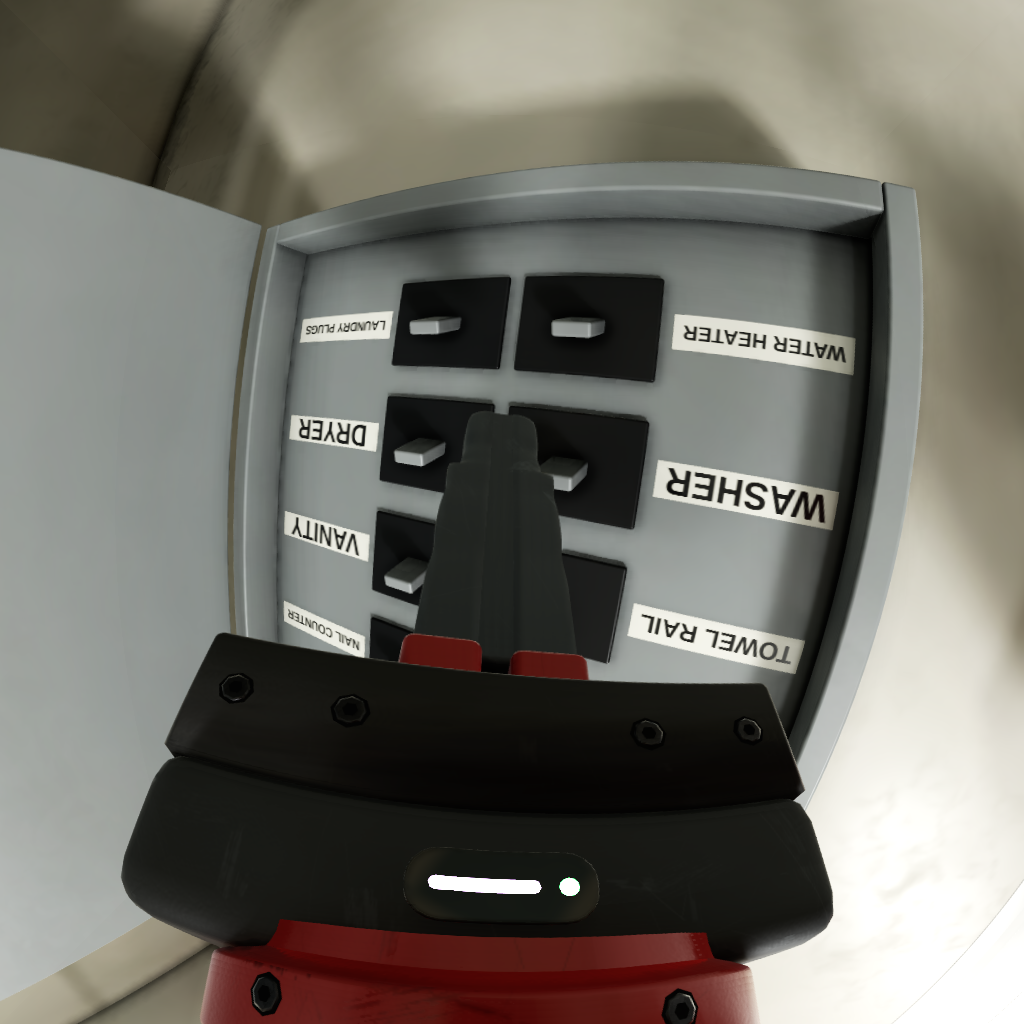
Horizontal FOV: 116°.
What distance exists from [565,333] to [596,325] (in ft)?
0.046

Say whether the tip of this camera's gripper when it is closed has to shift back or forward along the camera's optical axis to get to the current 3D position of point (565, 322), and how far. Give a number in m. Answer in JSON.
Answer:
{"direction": "forward", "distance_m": 0.034}

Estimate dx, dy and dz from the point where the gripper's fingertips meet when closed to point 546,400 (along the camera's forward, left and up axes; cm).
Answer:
(6.5, -2.0, 2.7)

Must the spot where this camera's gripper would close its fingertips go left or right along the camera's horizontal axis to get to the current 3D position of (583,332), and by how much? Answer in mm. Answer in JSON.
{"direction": "right", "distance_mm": 34}

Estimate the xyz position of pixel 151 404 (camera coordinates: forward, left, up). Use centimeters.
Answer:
(23.1, 20.4, 6.1)

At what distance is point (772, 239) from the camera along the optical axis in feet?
0.580

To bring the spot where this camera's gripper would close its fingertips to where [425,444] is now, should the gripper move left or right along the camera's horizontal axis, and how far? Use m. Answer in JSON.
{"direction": "left", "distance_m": 0.040}

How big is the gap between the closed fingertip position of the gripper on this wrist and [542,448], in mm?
68

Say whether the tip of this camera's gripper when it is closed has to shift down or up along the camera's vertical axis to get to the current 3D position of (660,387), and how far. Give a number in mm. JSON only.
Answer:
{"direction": "up", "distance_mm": 29}

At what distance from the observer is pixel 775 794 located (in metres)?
0.051

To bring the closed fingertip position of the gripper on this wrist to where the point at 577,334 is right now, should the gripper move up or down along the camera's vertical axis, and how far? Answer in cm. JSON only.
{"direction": "up", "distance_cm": 4.9}

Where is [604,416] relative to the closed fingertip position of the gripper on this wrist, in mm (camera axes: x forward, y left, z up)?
(51, -45, 17)

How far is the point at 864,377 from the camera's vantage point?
0.168 m

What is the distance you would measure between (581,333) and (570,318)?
0.016 metres

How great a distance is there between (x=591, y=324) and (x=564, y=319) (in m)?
0.014

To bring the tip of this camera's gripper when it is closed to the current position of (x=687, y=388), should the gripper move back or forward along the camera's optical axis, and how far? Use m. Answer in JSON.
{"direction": "forward", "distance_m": 0.036}

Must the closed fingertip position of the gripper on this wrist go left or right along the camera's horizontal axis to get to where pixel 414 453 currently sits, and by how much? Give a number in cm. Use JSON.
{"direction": "left", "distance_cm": 4.3}

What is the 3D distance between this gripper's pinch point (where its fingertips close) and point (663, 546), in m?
0.094

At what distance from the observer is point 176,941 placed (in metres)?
0.707

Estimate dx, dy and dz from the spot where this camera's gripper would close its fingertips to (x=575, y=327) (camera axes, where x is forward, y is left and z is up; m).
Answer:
(0.033, -0.030, 0.052)
